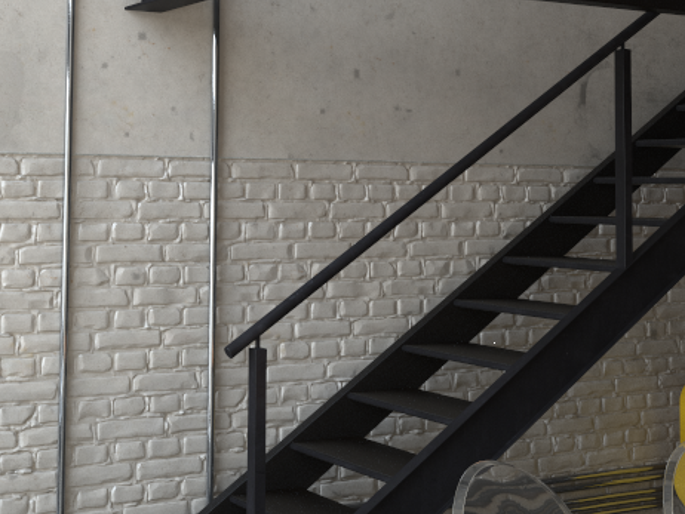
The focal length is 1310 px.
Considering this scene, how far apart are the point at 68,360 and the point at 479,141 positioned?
1979mm

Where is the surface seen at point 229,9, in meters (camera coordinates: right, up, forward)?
(-0.43, 0.94, 4.89)

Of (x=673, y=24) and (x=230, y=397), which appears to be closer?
(x=230, y=397)

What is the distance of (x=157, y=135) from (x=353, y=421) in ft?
4.25

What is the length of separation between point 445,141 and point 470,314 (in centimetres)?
73

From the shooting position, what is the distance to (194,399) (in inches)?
193

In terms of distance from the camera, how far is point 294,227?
510 centimetres

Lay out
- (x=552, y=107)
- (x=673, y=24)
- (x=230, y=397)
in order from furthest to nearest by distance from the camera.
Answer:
(x=673, y=24) → (x=552, y=107) → (x=230, y=397)

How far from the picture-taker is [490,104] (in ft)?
18.3

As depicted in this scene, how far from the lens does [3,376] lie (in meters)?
4.53

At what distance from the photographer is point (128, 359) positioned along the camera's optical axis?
4756 mm

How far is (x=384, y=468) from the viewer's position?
4449mm

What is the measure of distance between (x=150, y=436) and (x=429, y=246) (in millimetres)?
1397

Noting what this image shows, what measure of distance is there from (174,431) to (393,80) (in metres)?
1.64

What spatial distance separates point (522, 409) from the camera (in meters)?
4.54

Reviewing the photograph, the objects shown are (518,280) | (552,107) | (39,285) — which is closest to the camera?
(39,285)

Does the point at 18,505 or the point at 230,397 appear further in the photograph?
the point at 230,397

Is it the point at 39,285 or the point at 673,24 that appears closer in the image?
the point at 39,285

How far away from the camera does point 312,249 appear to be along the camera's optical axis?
5144mm

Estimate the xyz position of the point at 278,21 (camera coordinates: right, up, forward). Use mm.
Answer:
(-249, 910, 5010)

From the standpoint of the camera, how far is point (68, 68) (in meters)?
4.55

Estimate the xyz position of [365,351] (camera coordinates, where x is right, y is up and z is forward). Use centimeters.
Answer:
(9, -37, 530)

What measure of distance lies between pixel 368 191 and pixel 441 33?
2.47 feet
